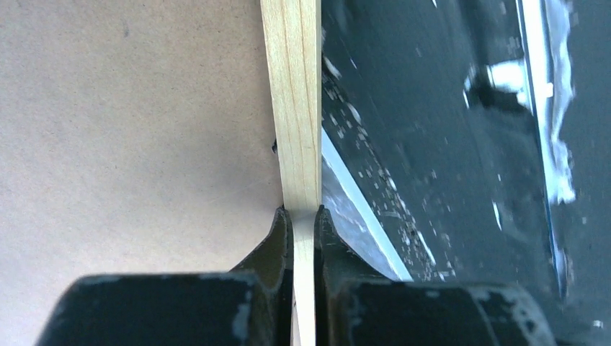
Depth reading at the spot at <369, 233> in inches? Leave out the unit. 6.8
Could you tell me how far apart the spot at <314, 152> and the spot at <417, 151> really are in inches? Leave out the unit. 1.8
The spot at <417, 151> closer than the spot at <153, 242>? Yes
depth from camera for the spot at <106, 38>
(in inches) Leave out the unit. 4.5
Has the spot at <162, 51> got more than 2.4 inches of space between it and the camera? Yes
